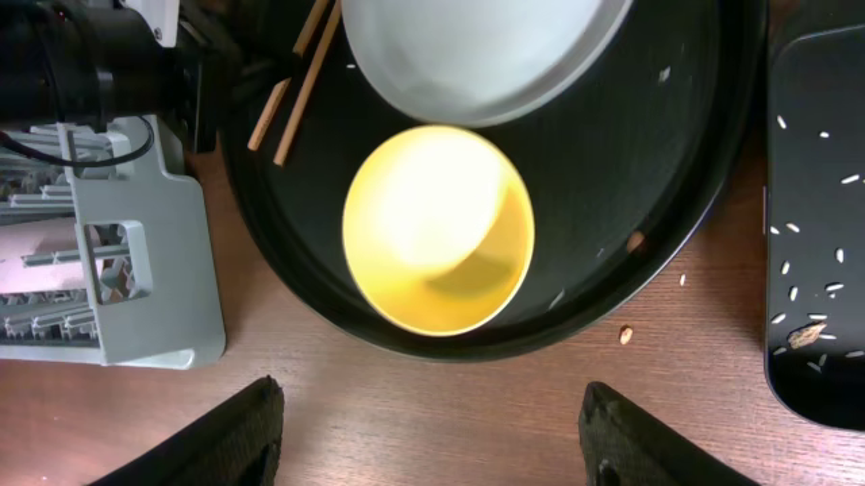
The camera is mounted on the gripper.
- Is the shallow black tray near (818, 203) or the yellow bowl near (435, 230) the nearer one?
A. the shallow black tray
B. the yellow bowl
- A
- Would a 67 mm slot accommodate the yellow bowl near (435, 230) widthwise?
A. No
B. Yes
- A
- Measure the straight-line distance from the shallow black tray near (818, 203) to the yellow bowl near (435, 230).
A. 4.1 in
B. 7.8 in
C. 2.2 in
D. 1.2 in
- B
